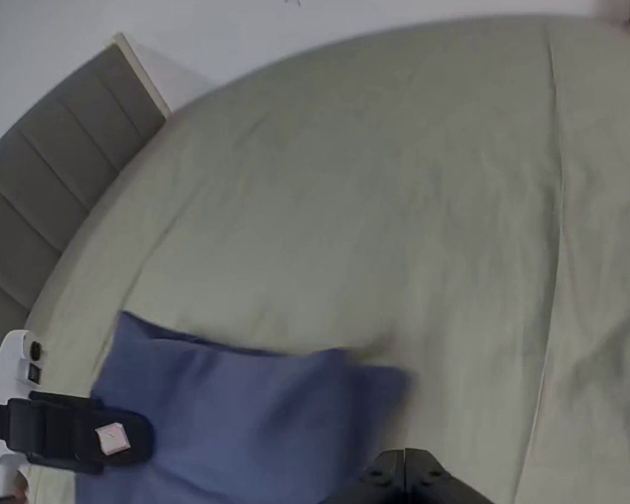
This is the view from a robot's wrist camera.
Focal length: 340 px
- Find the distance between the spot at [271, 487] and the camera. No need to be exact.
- ~7 inches
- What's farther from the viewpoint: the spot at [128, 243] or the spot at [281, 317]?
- The spot at [128, 243]
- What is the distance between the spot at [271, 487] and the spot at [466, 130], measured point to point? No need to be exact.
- ~15 inches
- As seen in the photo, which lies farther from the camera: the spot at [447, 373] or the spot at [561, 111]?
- The spot at [561, 111]
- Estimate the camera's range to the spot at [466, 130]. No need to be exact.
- ~14 inches
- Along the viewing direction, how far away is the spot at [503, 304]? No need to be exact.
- ~8 inches
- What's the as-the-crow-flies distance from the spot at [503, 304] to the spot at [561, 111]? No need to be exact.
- ~11 inches
